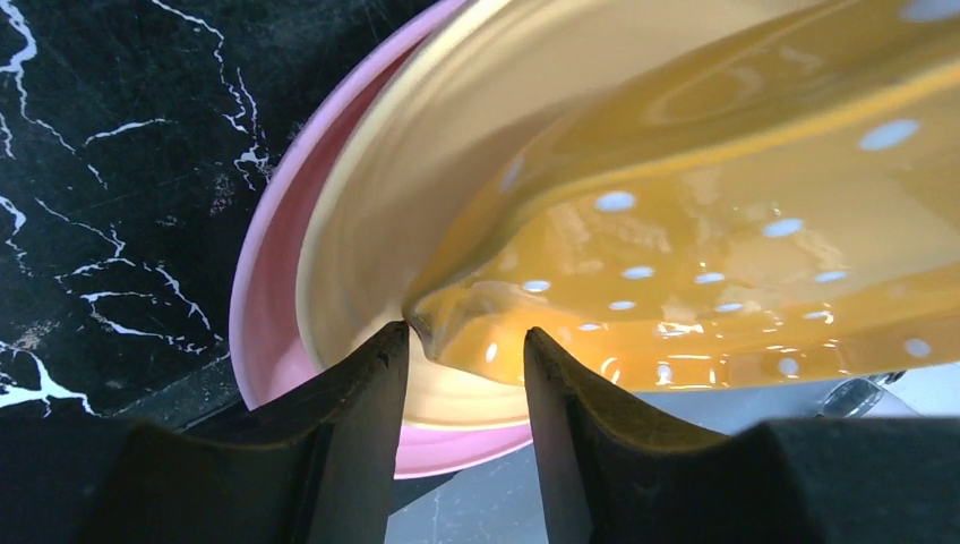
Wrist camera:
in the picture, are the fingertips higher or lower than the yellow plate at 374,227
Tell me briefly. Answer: In the picture, the fingertips appear lower than the yellow plate at 374,227.
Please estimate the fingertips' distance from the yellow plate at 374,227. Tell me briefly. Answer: The fingertips are 4.3 cm from the yellow plate at 374,227.
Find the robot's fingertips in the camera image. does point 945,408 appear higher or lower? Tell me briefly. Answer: In the camera image, point 945,408 appears lower than the robot's fingertips.
